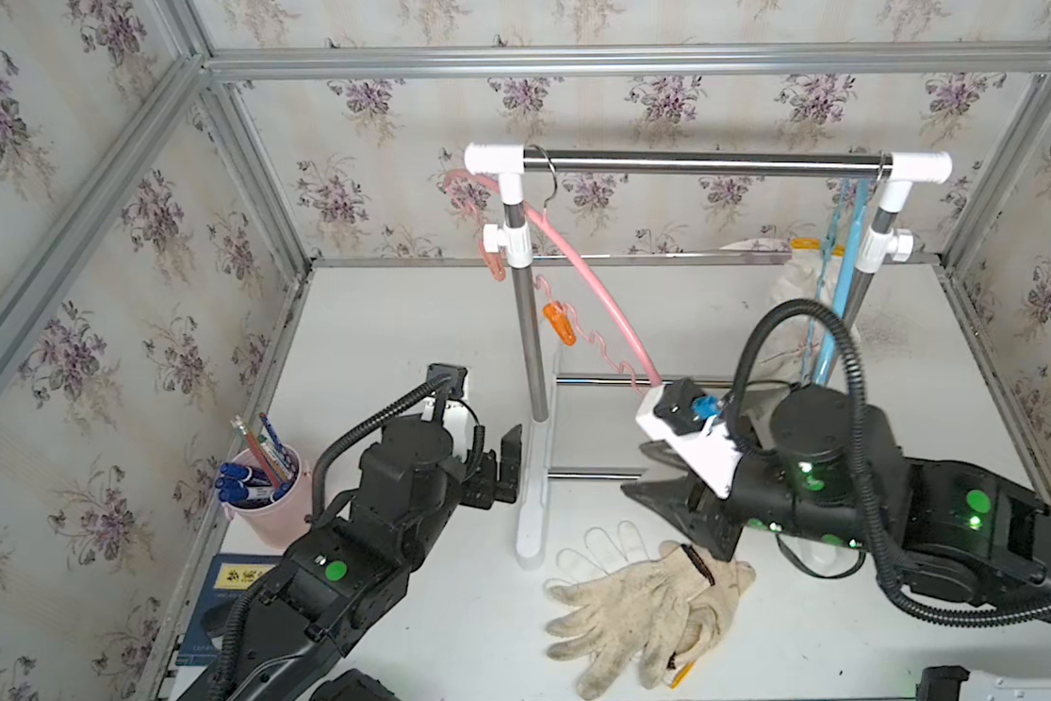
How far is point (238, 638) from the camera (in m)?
0.479
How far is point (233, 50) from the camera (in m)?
0.951
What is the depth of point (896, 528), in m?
0.452
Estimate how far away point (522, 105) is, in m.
1.062
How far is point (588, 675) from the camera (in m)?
0.796
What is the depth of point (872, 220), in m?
0.679
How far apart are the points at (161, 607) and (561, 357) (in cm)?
62.0
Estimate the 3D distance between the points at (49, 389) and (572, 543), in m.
0.610
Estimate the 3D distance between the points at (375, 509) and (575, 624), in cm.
39.0
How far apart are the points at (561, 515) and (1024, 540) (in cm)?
60.3
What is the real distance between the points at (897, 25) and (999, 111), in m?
0.231
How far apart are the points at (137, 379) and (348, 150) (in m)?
0.460
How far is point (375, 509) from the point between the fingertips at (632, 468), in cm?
21.2
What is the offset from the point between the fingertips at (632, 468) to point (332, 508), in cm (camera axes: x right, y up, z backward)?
-24.7, -2.5, 3.5
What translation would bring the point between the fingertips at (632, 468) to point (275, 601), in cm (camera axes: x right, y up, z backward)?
-26.1, -7.5, 10.2
